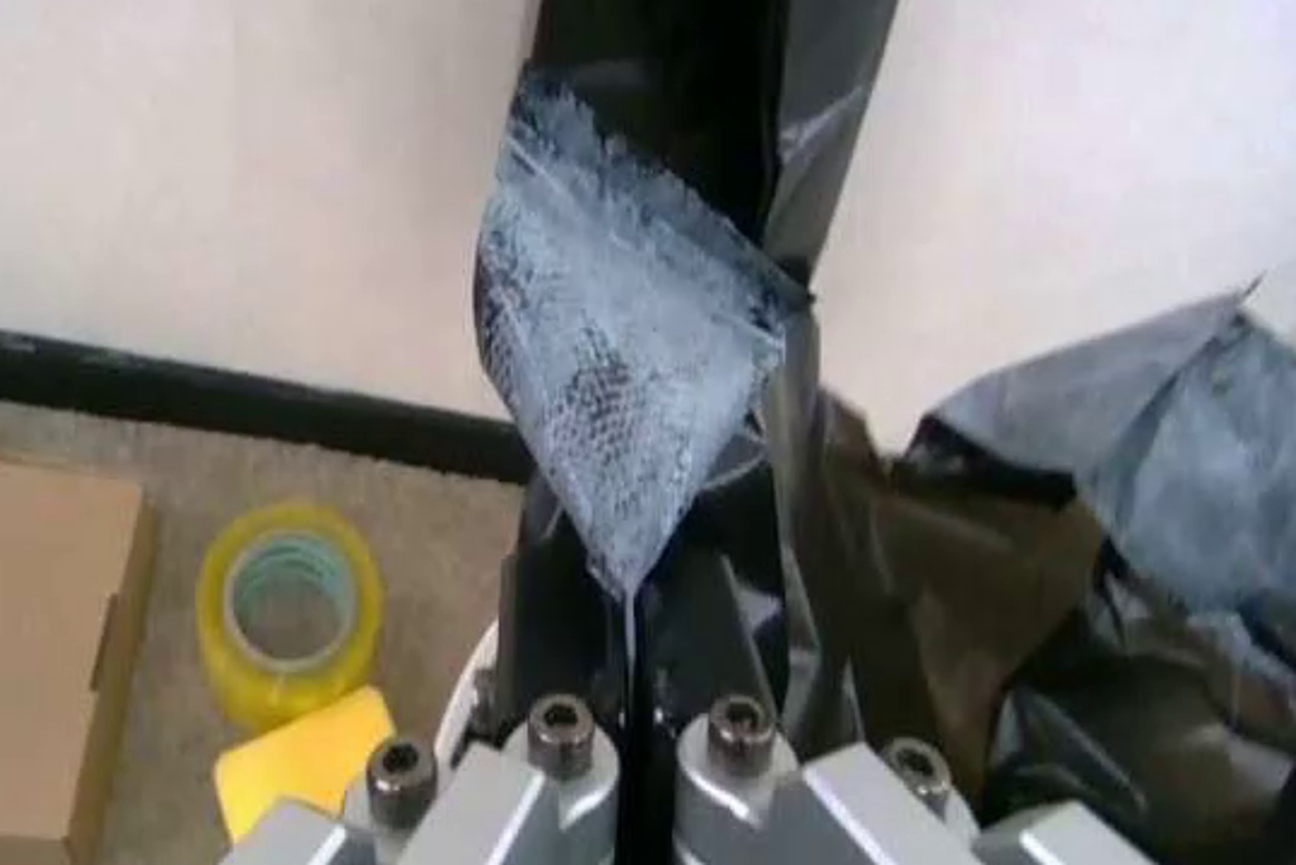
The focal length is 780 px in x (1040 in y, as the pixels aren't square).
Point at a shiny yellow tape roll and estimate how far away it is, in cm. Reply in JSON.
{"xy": [283, 543], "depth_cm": 54.1}
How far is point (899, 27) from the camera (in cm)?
43.4
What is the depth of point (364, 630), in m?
0.53
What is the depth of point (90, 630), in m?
0.46
